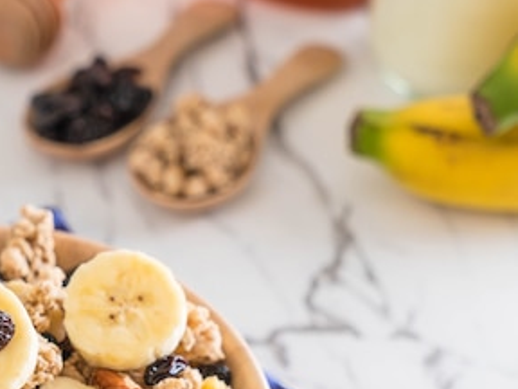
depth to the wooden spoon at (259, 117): 72.5 cm.
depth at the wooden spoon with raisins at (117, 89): 72.0 cm.
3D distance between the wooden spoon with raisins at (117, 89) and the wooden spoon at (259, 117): 4.9 cm.
